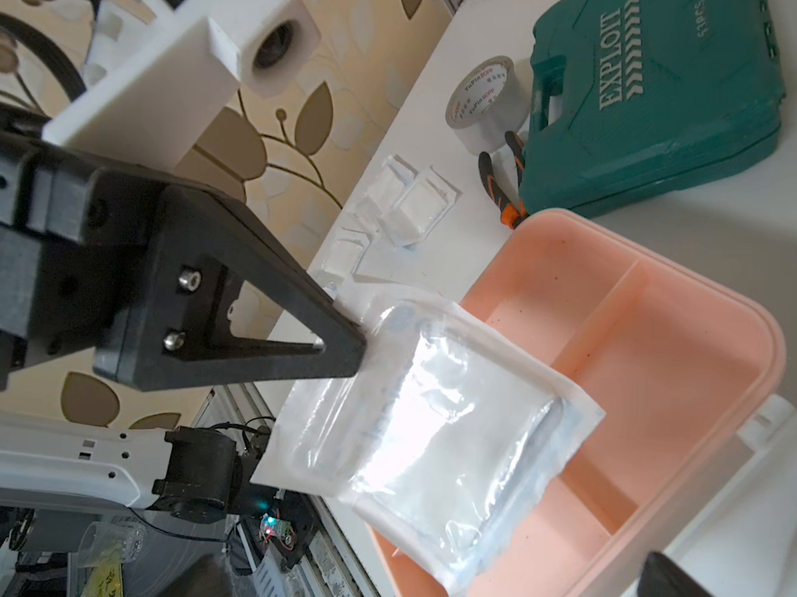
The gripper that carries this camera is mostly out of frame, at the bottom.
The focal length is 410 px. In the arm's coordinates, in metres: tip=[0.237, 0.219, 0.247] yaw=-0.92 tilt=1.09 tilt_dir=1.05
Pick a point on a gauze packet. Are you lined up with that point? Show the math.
Gauze packet: at (450, 443)
Spot straight below the gripper: (589, 584)
Gap right in the image ≈ -0.025 m
Gap up in the image ≈ 0.045 m
Image right, in the arm's axes = (cos(yaw), sin(yaw)) = (cos(-0.92), sin(-0.92)) = (0.606, -0.796)
Image up, in the arm's axes = (-sin(yaw), cos(yaw)) = (0.796, 0.606)
Move = gap right · image right + gap up · image up = -0.025 · (0.606, -0.796) + 0.045 · (0.796, 0.606) = (0.021, 0.047) m
Goal = tip + move = (0.237, 0.219) + (0.021, 0.047) = (0.258, 0.266) m
Distance to move = √(0.021² + 0.047²) = 0.051 m
Lined up (within 0.02 m)? 0.051 ≥ 0.02, so no
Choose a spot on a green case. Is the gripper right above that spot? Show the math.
Green case: at (648, 93)
Spot straight below the gripper: (589, 584)
Gap right in the image ≈ 0.083 m
Gap up in the image ≈ 0.322 m
Image right, in the arm's axes = (cos(yaw), sin(yaw)) = (cos(-0.92), sin(-0.92)) = (0.606, -0.796)
Image up, in the arm's axes = (-sin(yaw), cos(yaw)) = (0.796, 0.606)
Move = gap right · image right + gap up · image up = 0.083 · (0.606, -0.796) + 0.322 · (0.796, 0.606) = (0.307, 0.129) m
Goal = tip + move = (0.237, 0.219) + (0.307, 0.129) = (0.544, 0.348) m
Distance to move = √(0.307² + 0.129²) = 0.333 m
Lined up (within 0.02 m)? 0.333 ≥ 0.02, so no
